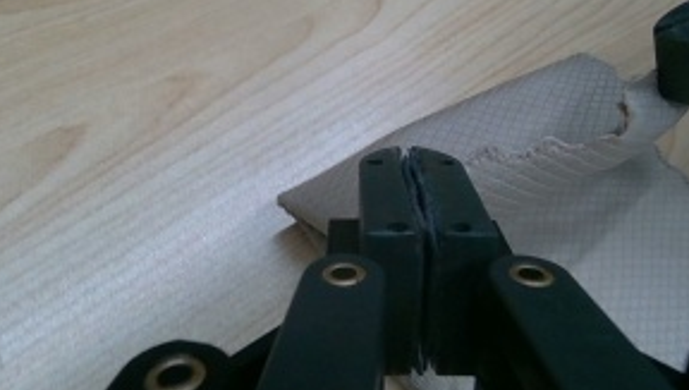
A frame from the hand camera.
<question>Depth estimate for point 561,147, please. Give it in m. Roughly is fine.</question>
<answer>About 0.13 m.</answer>
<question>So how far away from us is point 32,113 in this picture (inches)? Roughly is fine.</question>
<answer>About 6 in.</answer>
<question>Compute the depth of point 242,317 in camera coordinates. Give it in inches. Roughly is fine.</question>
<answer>About 5 in.</answer>
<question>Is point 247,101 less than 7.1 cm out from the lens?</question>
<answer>No.</answer>
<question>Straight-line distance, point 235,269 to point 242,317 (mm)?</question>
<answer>About 12 mm.</answer>
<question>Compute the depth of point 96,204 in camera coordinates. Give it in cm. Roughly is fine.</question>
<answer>About 14 cm.</answer>
